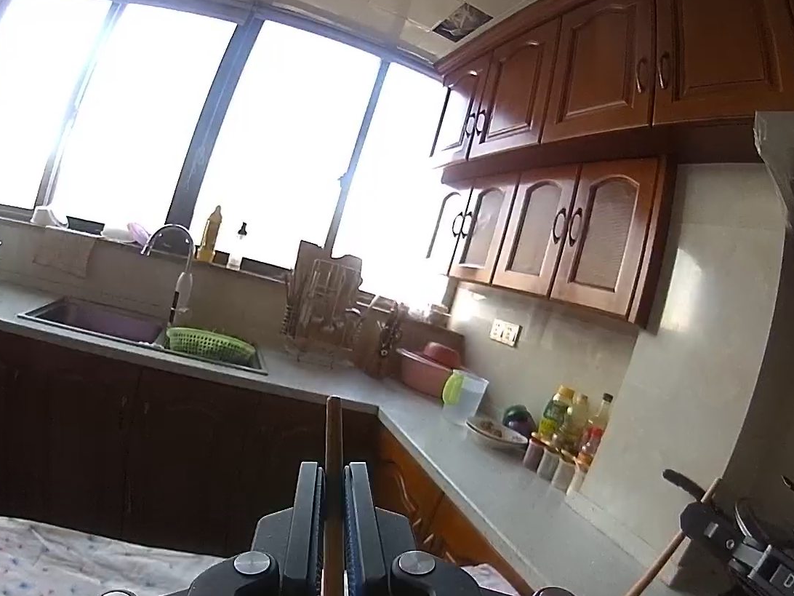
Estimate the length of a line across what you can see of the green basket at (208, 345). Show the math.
True size ~ 28.2 cm
Edges: (167, 337), (255, 353)
Apparent size = sqrt((255 - 167)**2 + (353 - 337)**2) = 89 px
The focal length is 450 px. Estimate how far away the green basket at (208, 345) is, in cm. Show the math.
Distance from the camera = focal length * true size / apparent size = 450 * 28.2 / 89 = 142.6 cm
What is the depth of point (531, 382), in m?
1.493
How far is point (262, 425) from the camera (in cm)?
129.0
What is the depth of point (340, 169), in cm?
187.8
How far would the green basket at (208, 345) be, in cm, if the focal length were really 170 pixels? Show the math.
Distance from the camera = focal length * true size / apparent size = 170 * 28.2 / 89 = 53.9 cm
